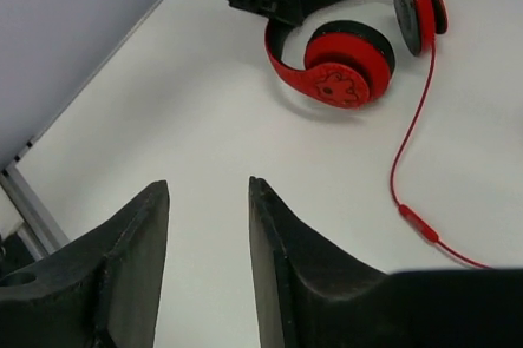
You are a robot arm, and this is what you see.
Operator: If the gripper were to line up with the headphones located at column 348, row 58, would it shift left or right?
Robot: The headphones located at column 348, row 58 lies to the gripper's right.
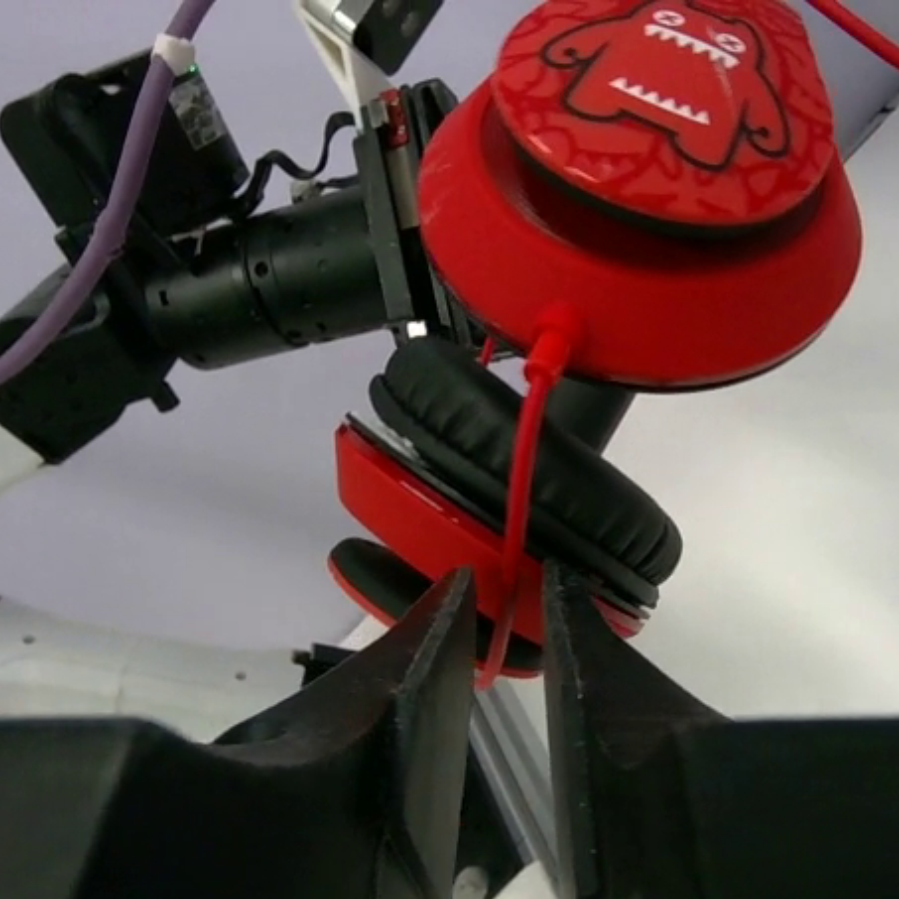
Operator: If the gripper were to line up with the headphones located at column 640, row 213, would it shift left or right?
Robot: The headphones located at column 640, row 213 lies to the gripper's right.
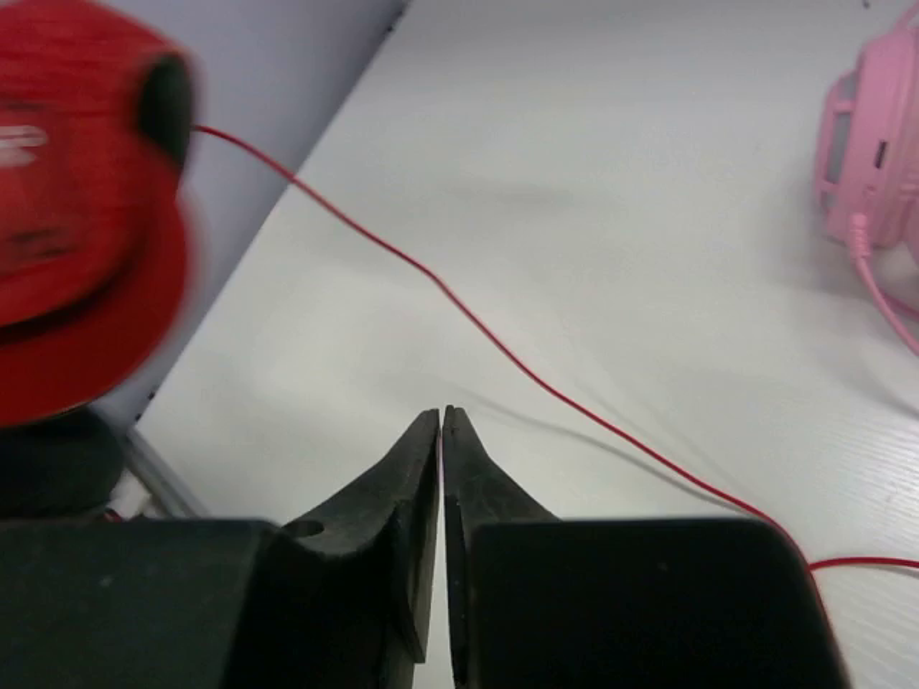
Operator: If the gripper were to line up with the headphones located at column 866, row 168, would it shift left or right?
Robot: The headphones located at column 866, row 168 lies to the gripper's right.
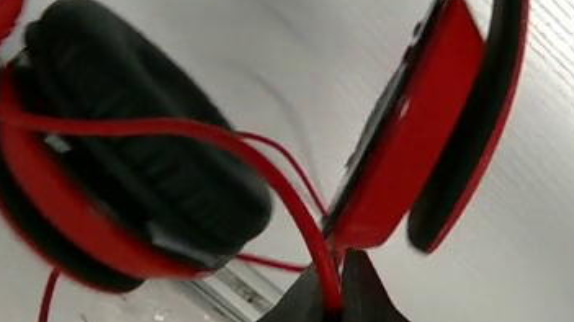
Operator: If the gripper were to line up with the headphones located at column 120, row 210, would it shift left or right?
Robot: The headphones located at column 120, row 210 lies to the gripper's left.
